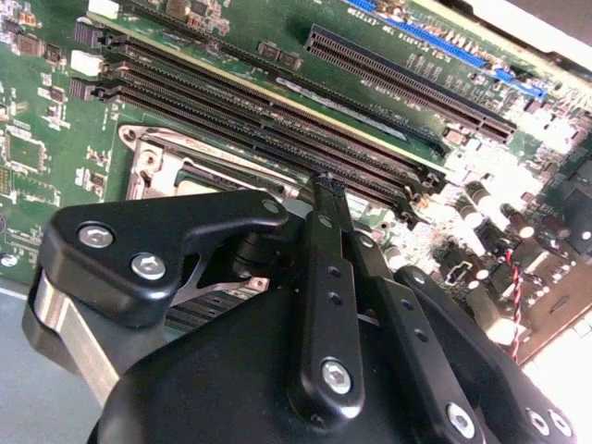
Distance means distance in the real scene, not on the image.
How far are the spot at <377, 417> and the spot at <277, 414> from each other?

20 mm

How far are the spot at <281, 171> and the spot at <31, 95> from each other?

113 mm

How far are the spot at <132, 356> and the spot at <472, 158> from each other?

154 mm

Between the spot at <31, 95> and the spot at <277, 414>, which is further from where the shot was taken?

the spot at <31, 95>

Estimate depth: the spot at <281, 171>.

168 mm

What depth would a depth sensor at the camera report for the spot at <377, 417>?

67 mm

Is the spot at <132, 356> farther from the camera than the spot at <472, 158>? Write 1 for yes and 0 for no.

0

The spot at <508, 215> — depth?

175 mm

